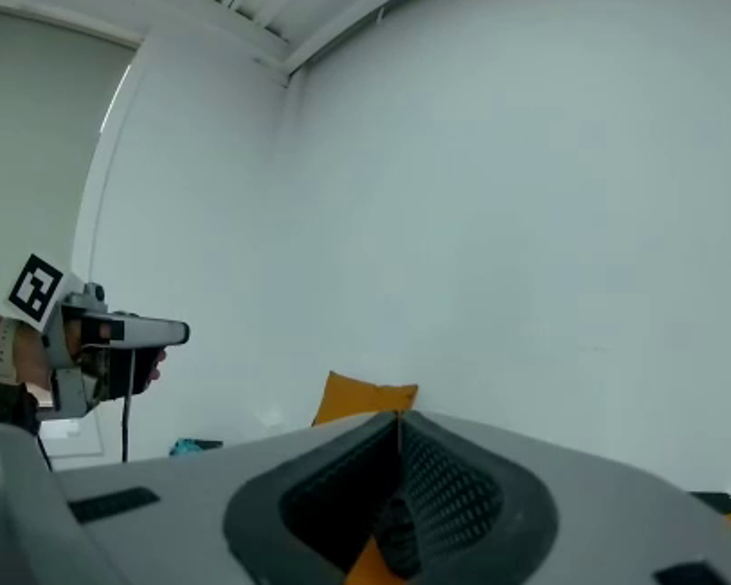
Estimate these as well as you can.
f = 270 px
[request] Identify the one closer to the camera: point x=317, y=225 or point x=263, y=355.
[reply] Pretty sure it's point x=317, y=225.
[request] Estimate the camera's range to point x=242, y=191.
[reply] Its depth is about 148 centimetres.
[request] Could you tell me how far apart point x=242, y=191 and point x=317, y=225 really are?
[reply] Just about 56 centimetres.
